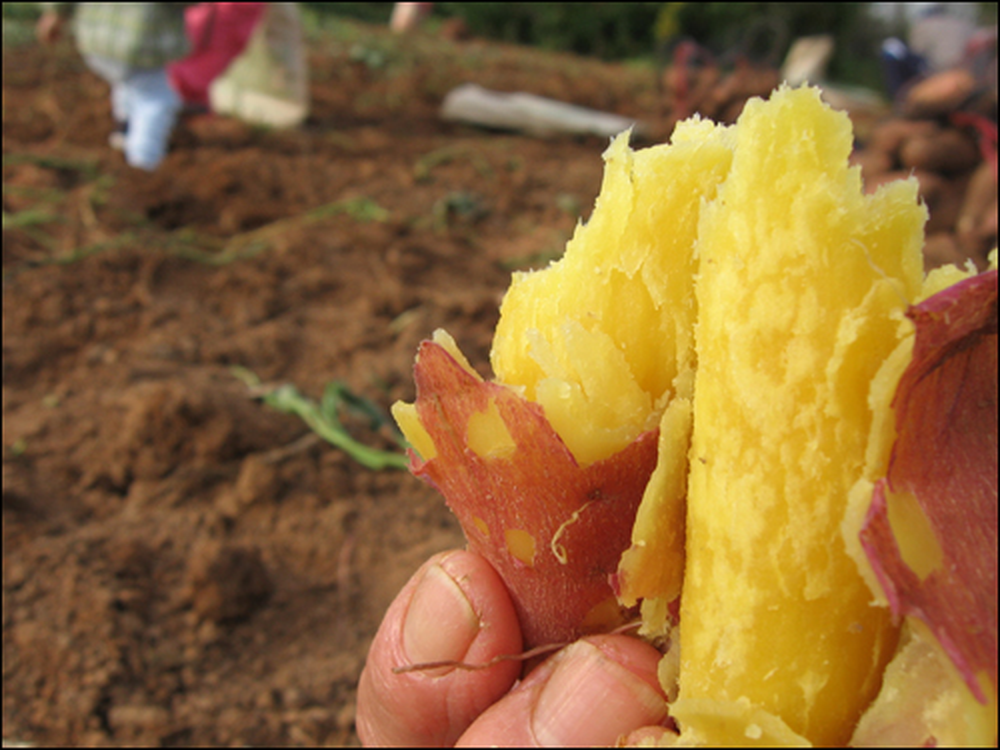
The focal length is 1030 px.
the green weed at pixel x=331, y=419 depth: 92.2 cm
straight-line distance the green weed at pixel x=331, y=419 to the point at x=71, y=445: 21.9 cm
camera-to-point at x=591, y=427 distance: 33.3 cm
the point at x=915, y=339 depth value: 27.8 cm
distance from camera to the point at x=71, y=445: 87.3 cm
